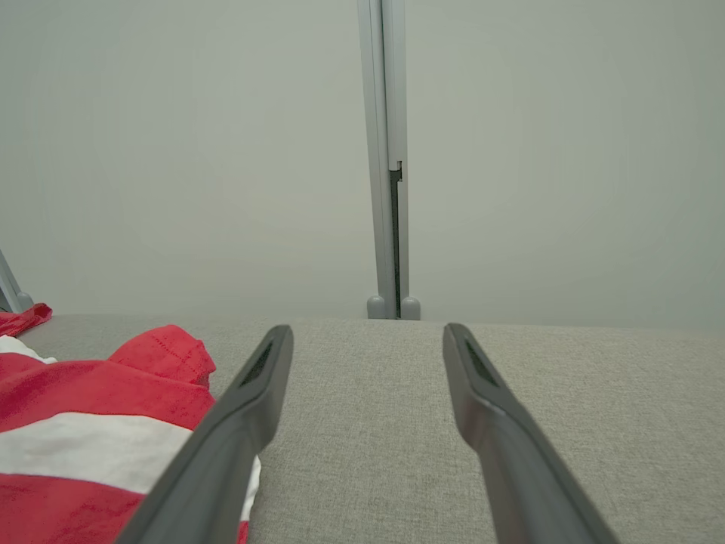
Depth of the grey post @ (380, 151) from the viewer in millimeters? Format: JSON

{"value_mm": 667}

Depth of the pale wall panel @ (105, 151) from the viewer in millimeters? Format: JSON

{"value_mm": 751}

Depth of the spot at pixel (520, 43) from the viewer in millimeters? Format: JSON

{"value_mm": 556}

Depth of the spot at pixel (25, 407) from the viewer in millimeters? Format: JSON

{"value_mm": 213}

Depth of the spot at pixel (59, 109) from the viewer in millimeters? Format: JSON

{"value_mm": 729}

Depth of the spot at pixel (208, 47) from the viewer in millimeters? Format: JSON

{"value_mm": 639}

